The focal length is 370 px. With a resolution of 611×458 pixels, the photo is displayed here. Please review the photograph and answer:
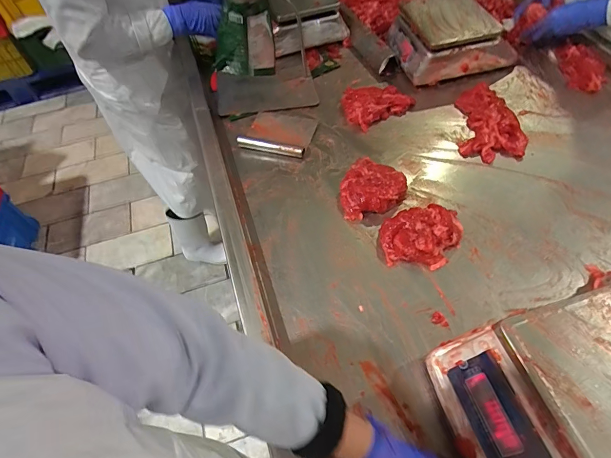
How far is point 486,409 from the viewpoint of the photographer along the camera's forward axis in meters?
0.441

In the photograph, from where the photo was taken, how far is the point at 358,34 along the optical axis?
3.411ft

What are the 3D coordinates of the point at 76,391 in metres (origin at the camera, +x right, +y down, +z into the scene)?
(-0.118, 0.084, 0.190)

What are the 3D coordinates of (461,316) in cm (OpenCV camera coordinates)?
(25.0, 14.1, 58.8)

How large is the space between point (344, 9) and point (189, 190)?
2.544 feet

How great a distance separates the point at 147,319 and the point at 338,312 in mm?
354

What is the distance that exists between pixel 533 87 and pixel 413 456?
882 mm

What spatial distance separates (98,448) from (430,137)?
813 millimetres

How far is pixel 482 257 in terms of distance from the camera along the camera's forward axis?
641mm

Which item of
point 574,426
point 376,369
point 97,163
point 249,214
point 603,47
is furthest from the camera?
point 97,163

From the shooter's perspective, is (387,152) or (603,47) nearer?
(387,152)

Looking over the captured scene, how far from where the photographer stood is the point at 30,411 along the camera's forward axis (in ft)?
0.526

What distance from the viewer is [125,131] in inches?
45.13

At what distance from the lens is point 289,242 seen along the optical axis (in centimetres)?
67.9

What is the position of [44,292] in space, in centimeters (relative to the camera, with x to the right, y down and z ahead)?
(-14.9, 3.6, 21.0)

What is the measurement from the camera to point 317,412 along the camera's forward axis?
0.383 metres

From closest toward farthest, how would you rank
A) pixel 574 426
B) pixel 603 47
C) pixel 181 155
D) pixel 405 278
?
pixel 574 426
pixel 405 278
pixel 603 47
pixel 181 155

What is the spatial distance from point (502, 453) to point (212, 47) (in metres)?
1.118

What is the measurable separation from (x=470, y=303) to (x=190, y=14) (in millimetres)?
904

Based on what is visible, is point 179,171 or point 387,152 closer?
point 387,152

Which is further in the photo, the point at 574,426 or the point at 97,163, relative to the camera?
the point at 97,163

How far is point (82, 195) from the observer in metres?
1.944

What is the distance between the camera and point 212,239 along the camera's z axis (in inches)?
68.47
